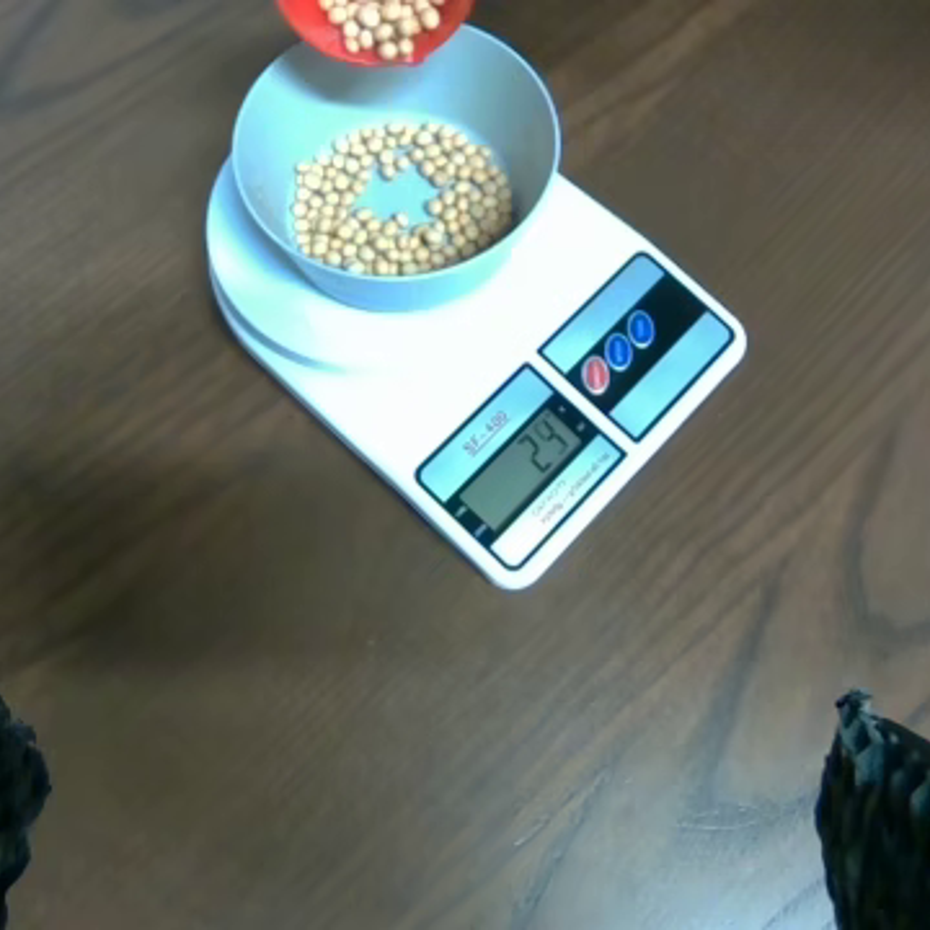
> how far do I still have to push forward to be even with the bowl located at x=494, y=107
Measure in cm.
~30.0cm
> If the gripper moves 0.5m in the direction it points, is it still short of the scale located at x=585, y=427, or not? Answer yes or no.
No
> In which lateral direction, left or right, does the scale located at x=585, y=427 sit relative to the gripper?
Right
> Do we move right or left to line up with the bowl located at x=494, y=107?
Right
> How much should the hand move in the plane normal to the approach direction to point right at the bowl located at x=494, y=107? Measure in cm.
Right: 2.4cm, up: 5.3cm
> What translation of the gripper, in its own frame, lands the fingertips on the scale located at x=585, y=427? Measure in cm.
Right: 6.1cm, down: 6.3cm, forward: 24.0cm
